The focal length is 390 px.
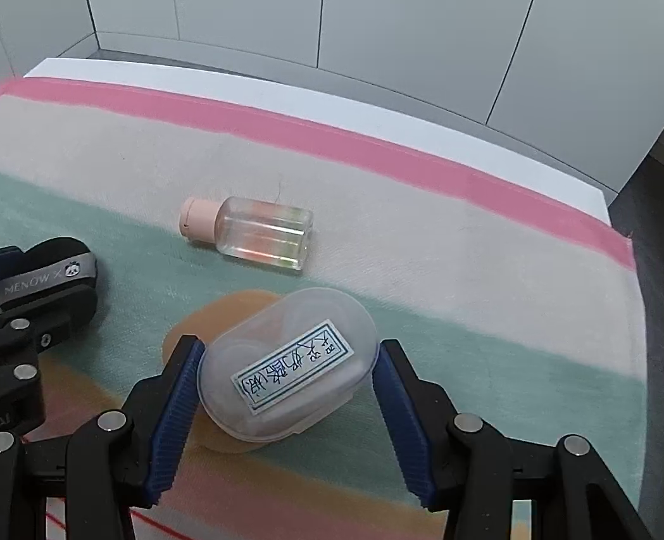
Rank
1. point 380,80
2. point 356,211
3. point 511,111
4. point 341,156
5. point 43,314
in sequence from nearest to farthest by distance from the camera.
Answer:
point 43,314 → point 356,211 → point 341,156 → point 511,111 → point 380,80

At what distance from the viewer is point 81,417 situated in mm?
133

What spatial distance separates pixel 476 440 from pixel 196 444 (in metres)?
0.112

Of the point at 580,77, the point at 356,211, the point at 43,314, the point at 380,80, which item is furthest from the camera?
the point at 380,80

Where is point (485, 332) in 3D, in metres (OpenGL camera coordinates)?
(0.076, -0.031, -0.179)

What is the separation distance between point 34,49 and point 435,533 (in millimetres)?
1474

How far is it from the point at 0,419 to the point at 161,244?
125 millimetres

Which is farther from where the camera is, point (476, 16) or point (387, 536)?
point (476, 16)

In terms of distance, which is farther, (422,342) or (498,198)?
(498,198)

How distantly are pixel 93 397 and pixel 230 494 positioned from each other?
2.81 inches

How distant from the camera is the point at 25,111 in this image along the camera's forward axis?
0.756 ft

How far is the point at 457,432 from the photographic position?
7.5cm

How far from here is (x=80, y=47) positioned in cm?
102.0

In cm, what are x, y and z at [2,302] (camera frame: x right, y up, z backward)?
(-14.9, -1.8, -13.1)

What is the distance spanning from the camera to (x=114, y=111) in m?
0.234

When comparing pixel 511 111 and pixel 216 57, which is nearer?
pixel 511 111

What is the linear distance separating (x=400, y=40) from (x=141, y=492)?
3.162 ft

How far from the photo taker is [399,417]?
0.299 feet

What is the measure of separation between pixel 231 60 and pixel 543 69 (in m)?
0.860

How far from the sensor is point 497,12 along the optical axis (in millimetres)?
650

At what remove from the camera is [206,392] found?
105mm

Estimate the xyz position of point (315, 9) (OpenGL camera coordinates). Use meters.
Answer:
(-0.023, 0.635, -0.801)

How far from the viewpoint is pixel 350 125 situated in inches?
9.66
